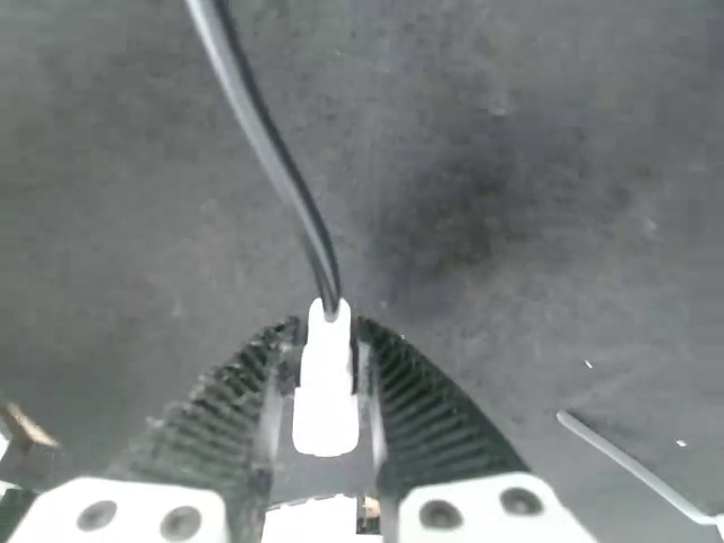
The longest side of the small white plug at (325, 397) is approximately 3.2 cm.
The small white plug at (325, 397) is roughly 1.3 cm across.
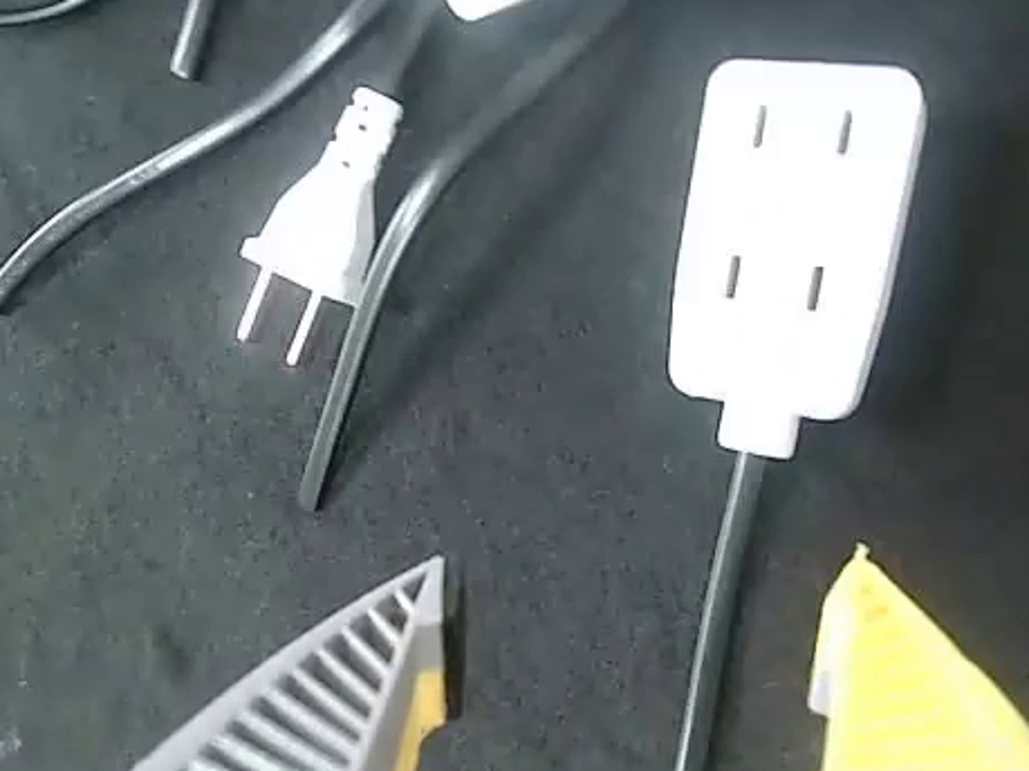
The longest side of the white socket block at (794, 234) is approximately 5.8 cm.
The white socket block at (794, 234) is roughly 3.1 cm across.
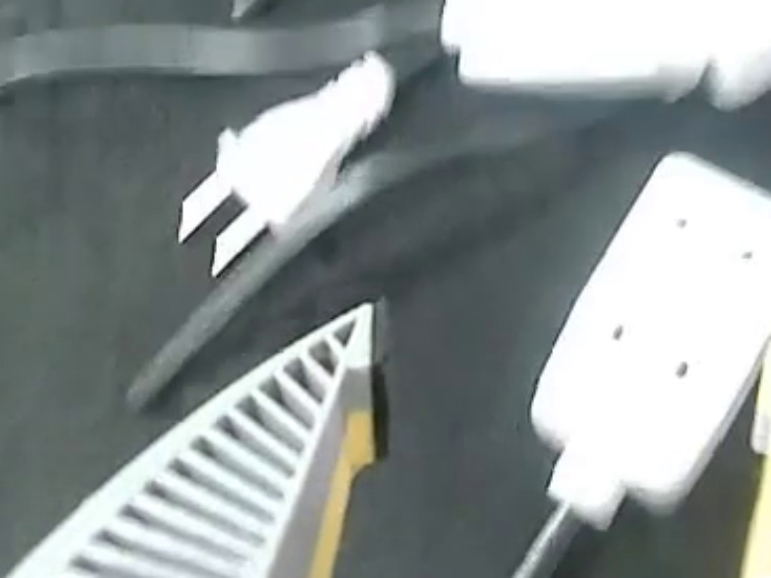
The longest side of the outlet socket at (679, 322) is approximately 6.5 cm.
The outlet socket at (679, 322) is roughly 3.2 cm across.
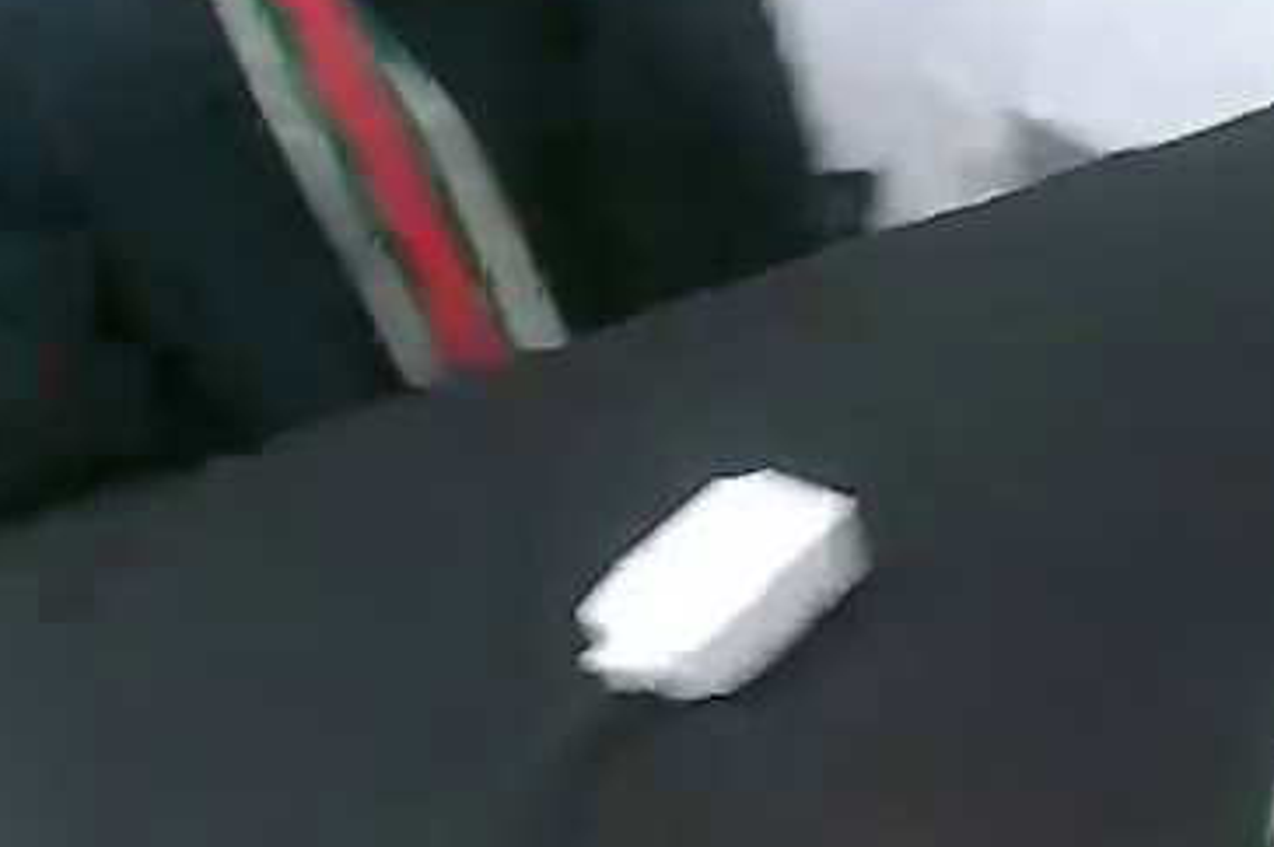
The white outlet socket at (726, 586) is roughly 6.1 cm across.
